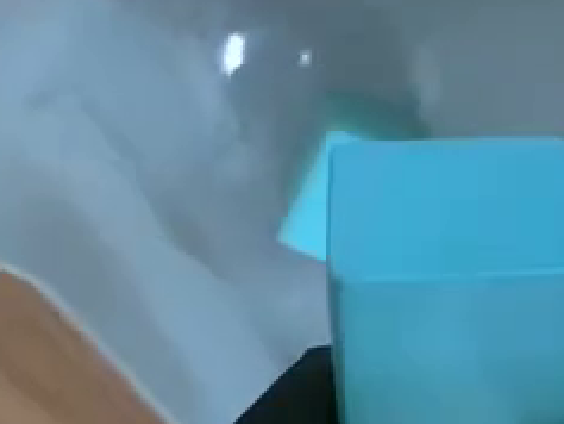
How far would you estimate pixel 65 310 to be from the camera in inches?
8.86

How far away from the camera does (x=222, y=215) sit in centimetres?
20.9

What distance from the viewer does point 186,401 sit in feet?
0.780

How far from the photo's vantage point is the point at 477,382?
0.253ft

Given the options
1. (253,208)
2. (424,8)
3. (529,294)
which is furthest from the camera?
(253,208)

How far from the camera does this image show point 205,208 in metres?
0.208

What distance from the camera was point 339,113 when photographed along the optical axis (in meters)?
0.195

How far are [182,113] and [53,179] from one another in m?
0.039

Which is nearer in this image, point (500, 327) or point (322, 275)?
point (500, 327)

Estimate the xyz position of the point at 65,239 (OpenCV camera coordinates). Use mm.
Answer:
(-57, 8, 215)

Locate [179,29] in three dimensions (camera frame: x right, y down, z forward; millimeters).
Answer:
(-23, -43, 188)

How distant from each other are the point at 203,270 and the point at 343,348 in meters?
0.142

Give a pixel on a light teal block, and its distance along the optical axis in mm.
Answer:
[472,377], 77 mm

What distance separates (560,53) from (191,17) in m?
0.089

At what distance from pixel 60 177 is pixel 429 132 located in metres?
0.095

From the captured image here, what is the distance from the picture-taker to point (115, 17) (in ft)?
0.618

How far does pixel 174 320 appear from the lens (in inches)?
8.84

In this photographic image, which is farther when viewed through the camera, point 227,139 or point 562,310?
point 227,139
